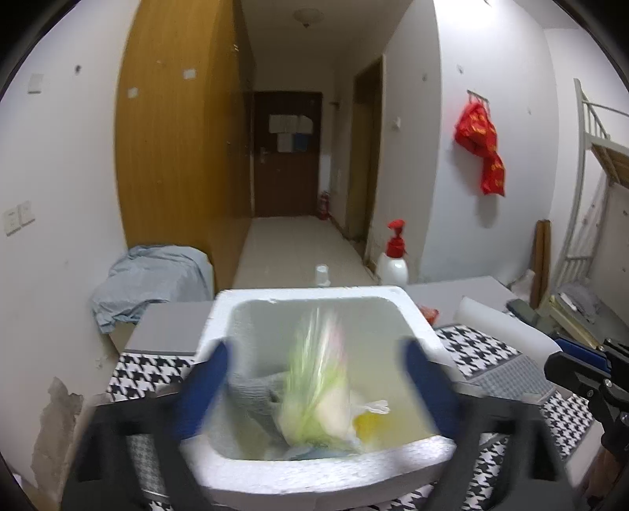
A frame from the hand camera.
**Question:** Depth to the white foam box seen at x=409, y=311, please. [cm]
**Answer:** 20.1 centimeters.

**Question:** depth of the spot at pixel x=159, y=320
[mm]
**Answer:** 404 millimeters.

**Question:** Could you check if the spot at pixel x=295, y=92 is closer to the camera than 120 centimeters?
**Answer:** No.

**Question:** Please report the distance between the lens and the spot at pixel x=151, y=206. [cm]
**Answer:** 110.9 centimeters.

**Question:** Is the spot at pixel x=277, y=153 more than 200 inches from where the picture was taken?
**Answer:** No.

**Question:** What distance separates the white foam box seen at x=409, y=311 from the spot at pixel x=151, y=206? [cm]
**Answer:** 142.7 centimeters.

